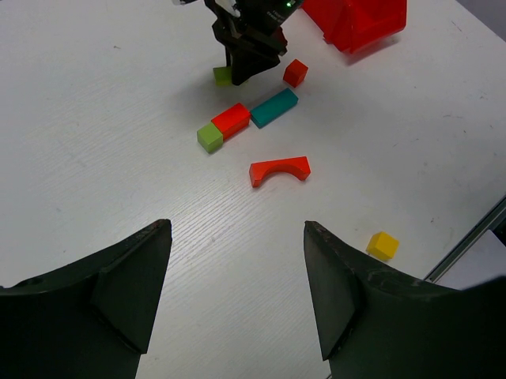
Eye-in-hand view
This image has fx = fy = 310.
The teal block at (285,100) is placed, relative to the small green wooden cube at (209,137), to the right in this shot.
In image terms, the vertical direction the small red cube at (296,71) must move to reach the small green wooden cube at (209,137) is down.
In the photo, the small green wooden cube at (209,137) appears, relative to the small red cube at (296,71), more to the left.
